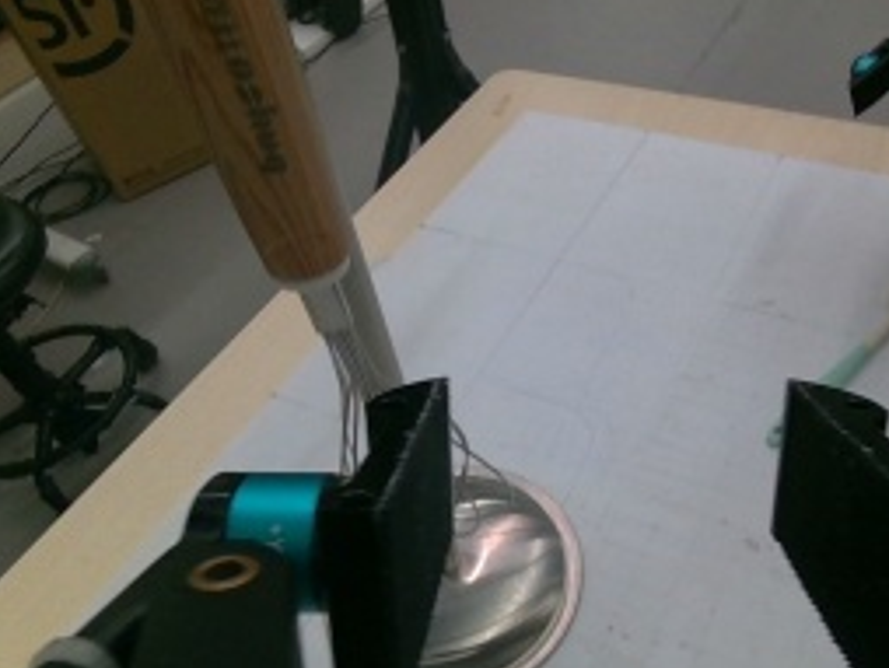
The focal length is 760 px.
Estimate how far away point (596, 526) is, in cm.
44.9
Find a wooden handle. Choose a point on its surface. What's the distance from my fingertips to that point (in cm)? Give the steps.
Where the fingertips would meet: pixel (607, 451), depth ~ 11.4 cm
Wooden handle: pixel (218, 19), depth ~ 13.6 cm
Forward = object depth - fingertip depth = 13.6 - 11.4 = 2.2 cm
Right of the fingertips ~ -6.8 cm
Down from the fingertips ~ -7.6 cm
Distance = sqrt(forward**2 + right**2 + down**2) = sqrt(2.2**2 + (-6.8)**2 + (-7.6)**2) = 10.4 cm
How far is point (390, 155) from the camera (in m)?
1.528
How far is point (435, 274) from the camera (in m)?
0.604
